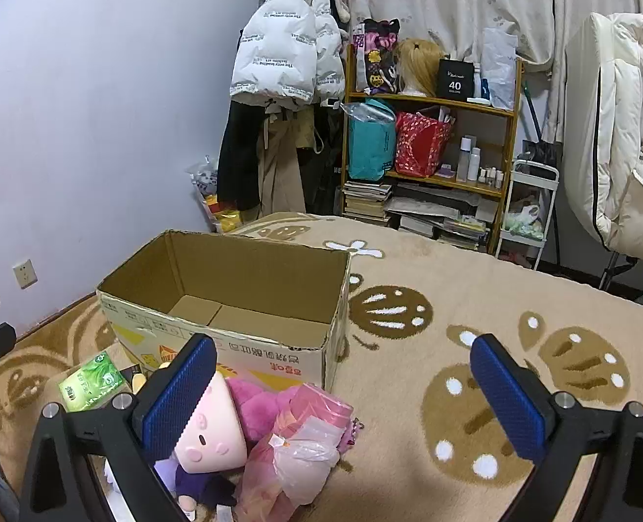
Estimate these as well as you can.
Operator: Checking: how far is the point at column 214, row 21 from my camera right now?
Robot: The distance between the lens and the point at column 214, row 21 is 1.012 metres.
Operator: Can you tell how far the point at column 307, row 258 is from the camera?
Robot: In camera coordinates, the point at column 307, row 258 has a depth of 0.335 metres.
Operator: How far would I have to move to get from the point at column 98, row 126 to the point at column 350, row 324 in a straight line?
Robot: The distance separating the point at column 98, row 126 and the point at column 350, row 324 is roughly 1.137 metres.
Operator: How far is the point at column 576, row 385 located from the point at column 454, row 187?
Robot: The straight-line distance between the point at column 576, row 385 and the point at column 454, row 187 is 0.998 metres.
